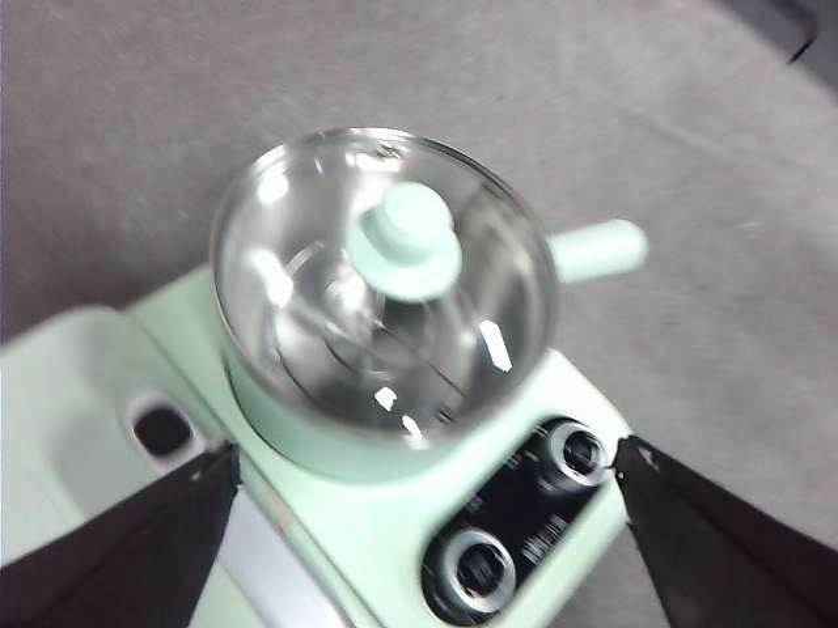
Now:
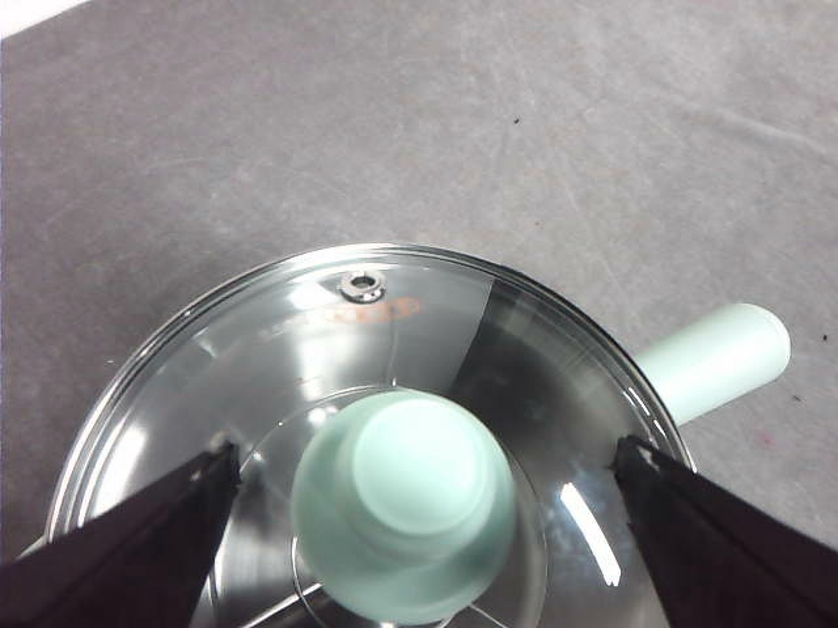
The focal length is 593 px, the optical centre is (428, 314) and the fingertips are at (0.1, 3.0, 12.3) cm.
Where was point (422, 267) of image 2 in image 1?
[421, 152]
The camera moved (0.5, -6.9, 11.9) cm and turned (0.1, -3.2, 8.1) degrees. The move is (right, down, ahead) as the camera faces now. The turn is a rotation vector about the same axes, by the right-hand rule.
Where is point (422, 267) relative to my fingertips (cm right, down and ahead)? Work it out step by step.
Same point in image 1: (421, 152)
Lens distortion: small
Corrected for the turn = (421, 152) rotated by (-0.1, 3.2, -8.1) degrees = (431, 153)
Parallax in y = 153 − 267 = -114 px
Pixels from centre = 153 − 314 = -161 px
Depth = (focal length × move down − pixels from centre × move ahead) ÷ parallax = (593 × (-6.9) − (-161) × 11.9) ÷ (-114) = (-4091.7 − (-1915.9)) ÷ (-114) = -2175.8 ÷ (-114) = 19.1 cm
Right of the camera = (x − centre x) × depth ÷ focal length = (422 − 428) × 19.1 ÷ 593 = -0.2 cm
Down from the camera = (y − centre y) × depth ÷ focal length = (267 − 314) × 19.1 ÷ 593 = -1.5 cm
Offset = (right, down, depth) − fingertips = (-0.2, -1.5, 19.1) − (0.1, 3.0, 12.3) = (-0.3, -4.5, 6.8) cm
Between the fingers? no
